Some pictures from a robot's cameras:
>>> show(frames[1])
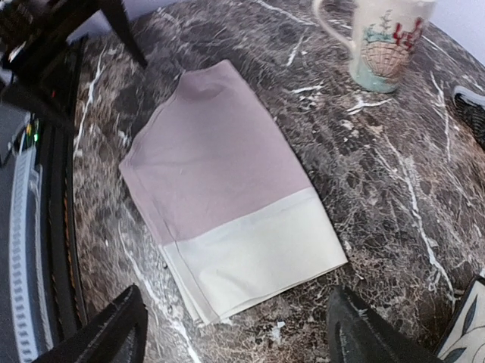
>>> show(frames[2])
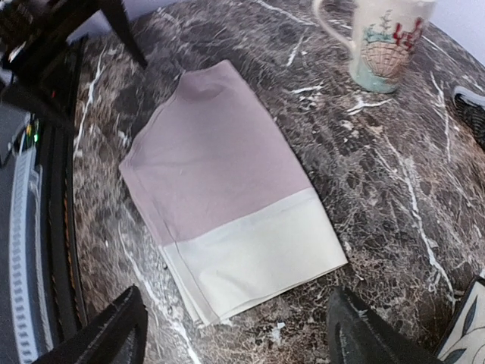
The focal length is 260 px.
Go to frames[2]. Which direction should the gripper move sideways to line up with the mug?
Right
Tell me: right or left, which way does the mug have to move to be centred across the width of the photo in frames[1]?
Left
